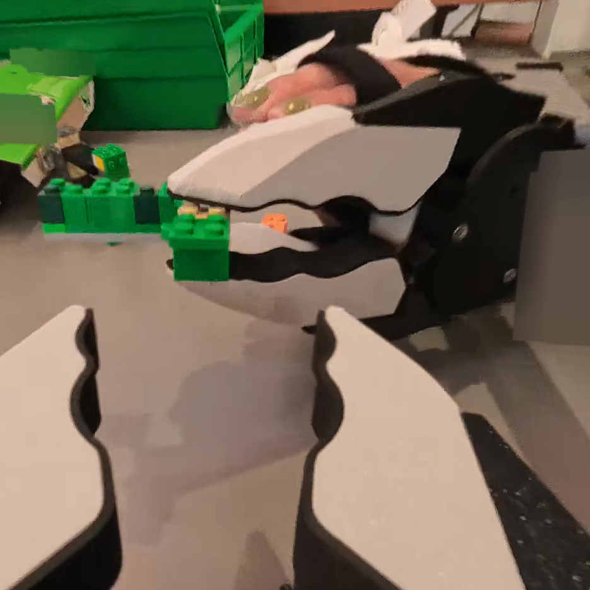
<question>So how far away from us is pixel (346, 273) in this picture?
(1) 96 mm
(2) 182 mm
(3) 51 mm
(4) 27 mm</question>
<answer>(2) 182 mm</answer>
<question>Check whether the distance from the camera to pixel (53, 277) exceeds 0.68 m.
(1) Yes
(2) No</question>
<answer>(2) No</answer>
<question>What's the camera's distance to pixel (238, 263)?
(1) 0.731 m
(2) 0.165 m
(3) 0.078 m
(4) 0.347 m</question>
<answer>(2) 0.165 m</answer>
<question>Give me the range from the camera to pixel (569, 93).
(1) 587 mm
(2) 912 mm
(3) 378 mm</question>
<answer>(1) 587 mm</answer>
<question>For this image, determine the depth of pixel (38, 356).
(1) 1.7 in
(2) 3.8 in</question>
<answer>(2) 3.8 in</answer>
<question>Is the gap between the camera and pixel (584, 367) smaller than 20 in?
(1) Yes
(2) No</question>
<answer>(1) Yes</answer>
